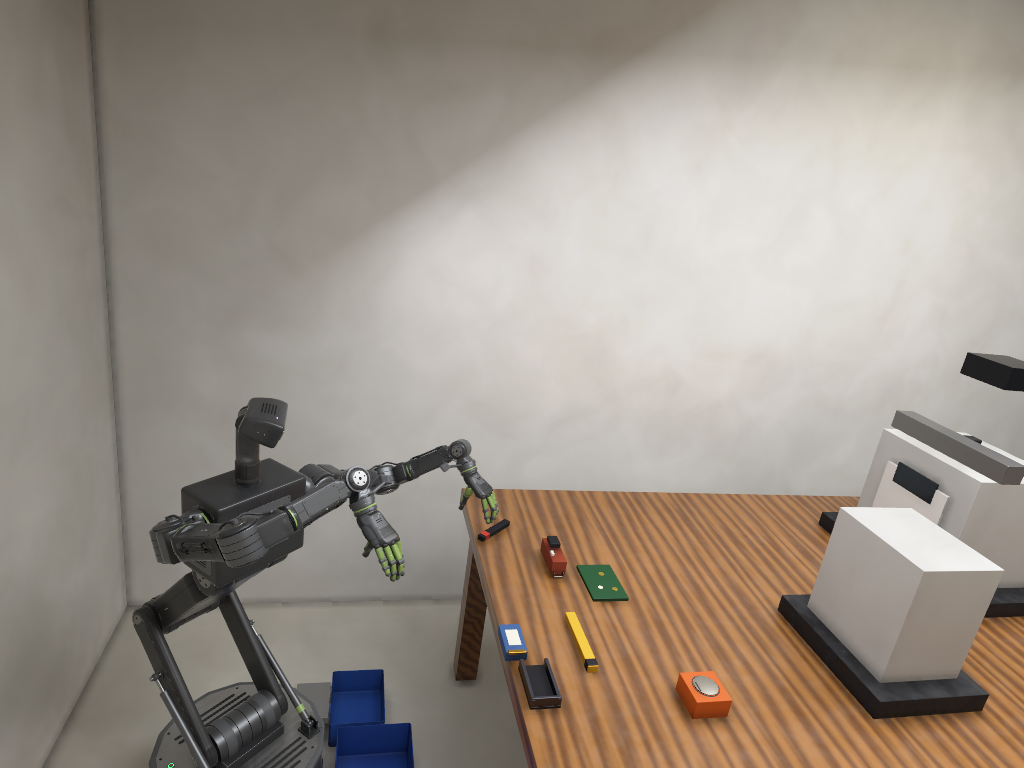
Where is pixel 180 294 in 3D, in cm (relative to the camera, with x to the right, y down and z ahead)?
(-129.2, -34.9, 252.1)

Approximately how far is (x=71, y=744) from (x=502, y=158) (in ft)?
8.690

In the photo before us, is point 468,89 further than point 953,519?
Yes

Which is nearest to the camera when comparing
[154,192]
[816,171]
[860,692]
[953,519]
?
[860,692]

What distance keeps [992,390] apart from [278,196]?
374.6cm

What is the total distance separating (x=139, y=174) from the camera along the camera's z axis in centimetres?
235.4

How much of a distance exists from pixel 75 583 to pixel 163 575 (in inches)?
22.93

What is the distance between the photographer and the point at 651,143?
269.5 cm

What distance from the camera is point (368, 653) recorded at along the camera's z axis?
9.329 ft

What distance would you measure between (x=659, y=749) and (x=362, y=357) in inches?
72.85

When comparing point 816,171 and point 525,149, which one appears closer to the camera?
point 525,149

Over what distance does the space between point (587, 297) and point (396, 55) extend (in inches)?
48.19

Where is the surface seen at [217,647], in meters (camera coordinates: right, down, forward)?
(-1.256, 1.124, 2.759)

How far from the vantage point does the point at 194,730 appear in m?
1.924

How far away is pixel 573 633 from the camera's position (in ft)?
6.061

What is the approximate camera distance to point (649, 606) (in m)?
2.041

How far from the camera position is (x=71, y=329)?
218.1 cm

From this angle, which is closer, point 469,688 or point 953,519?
point 953,519

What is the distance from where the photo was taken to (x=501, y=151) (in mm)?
2584

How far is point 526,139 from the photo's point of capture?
258.8cm

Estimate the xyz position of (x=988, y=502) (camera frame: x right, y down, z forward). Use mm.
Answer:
(1591, 396, 2160)

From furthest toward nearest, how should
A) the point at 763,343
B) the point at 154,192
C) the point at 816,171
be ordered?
the point at 763,343
the point at 816,171
the point at 154,192

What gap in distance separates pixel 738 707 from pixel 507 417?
5.230 ft
